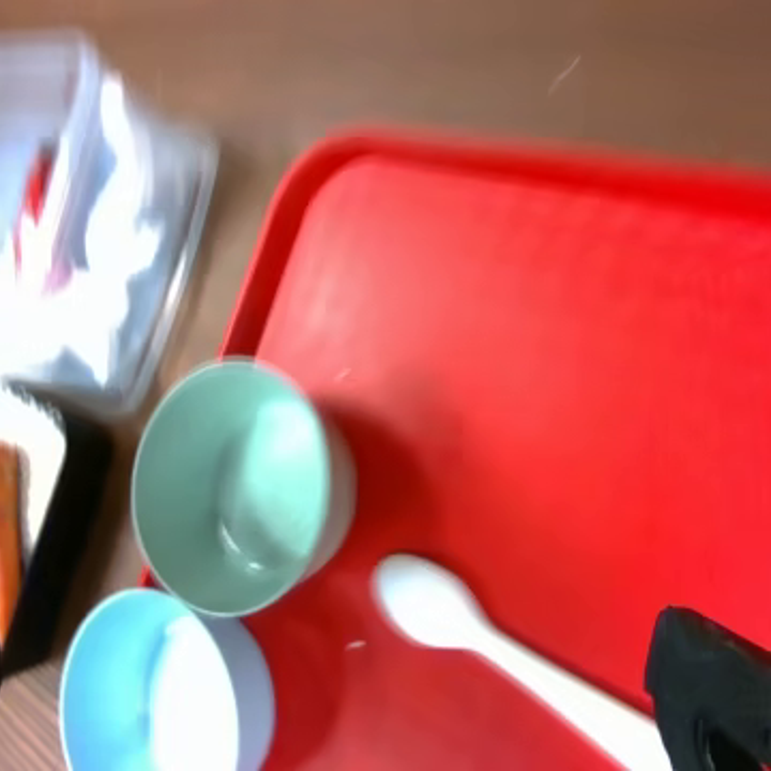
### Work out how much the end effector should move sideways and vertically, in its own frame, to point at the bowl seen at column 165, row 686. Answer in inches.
Left by 3.4 inches, then down by 9.4 inches.

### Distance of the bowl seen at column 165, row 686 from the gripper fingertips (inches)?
12.8 inches.

